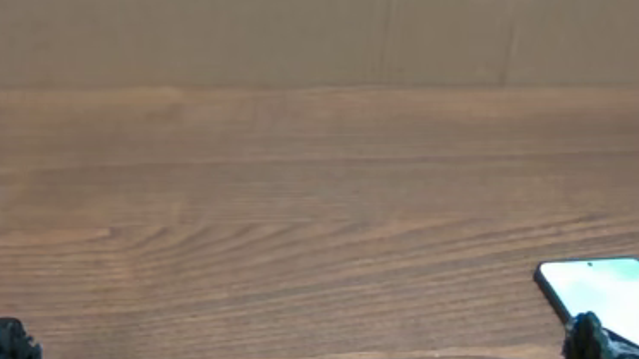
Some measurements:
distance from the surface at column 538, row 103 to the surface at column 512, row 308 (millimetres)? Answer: The distance of the surface at column 538, row 103 from the surface at column 512, row 308 is about 337 millimeters.
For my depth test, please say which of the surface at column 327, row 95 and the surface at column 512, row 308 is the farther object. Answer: For the surface at column 327, row 95 versus the surface at column 512, row 308, the deeper object is the surface at column 327, row 95.
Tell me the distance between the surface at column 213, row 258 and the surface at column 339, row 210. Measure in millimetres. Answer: Measured in 3D, the distance from the surface at column 213, row 258 to the surface at column 339, row 210 is 105 millimeters.
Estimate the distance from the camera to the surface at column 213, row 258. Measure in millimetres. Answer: The surface at column 213, row 258 appears at a camera distance of 374 millimeters.
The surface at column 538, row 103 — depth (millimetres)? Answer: In this image, the depth of the surface at column 538, row 103 is roughly 617 millimeters.
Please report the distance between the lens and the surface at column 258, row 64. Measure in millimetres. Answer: The distance between the lens and the surface at column 258, row 64 is 611 millimeters.
